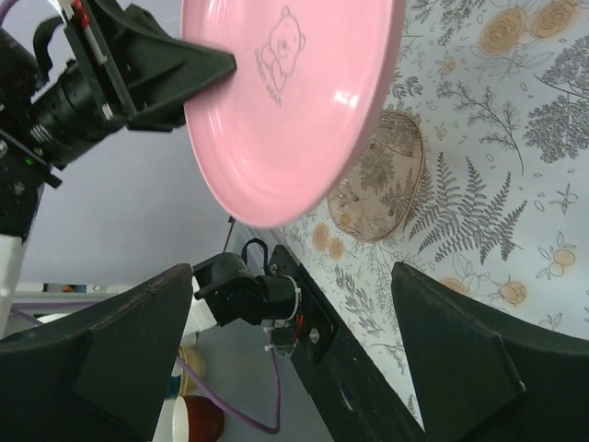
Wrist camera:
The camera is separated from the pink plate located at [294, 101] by 20cm.
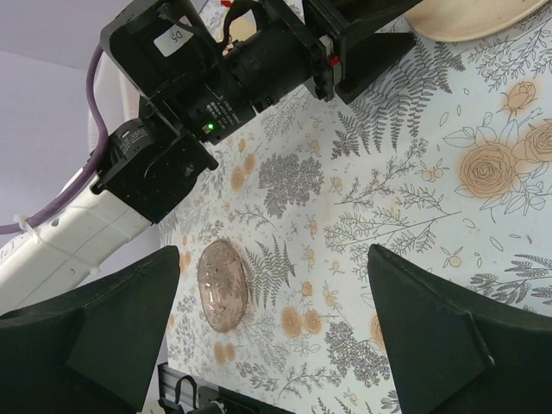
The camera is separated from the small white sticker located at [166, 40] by 23cm.
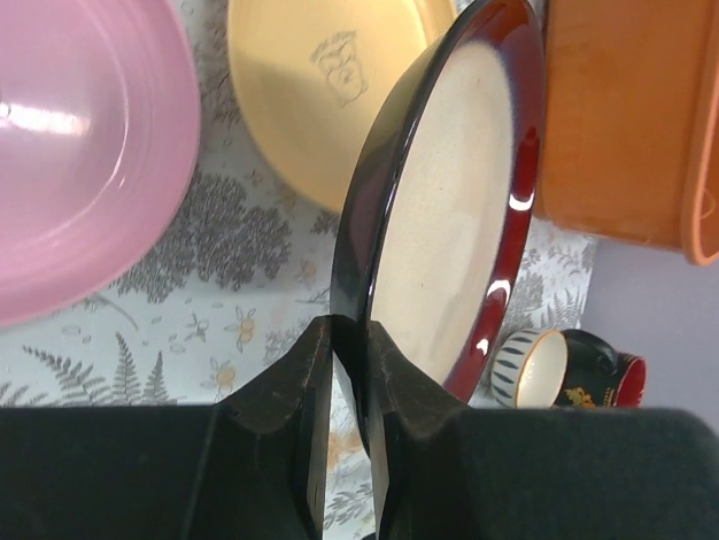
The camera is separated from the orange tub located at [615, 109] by 41cm.
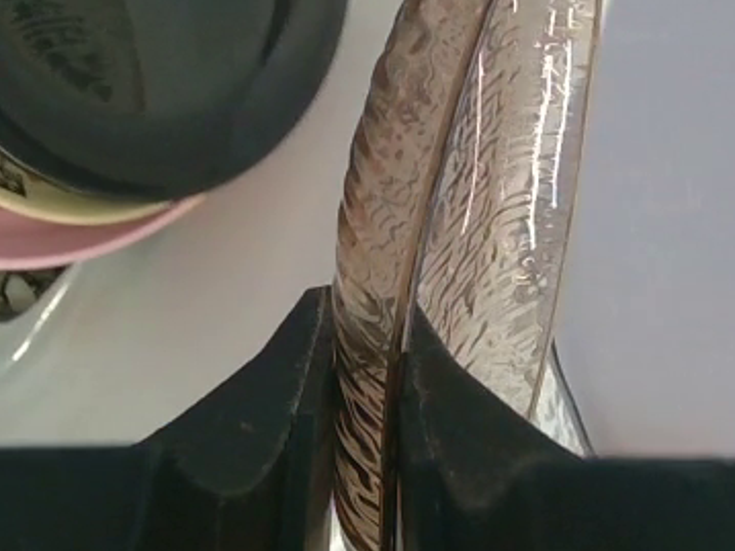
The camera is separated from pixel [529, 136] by 21cm.
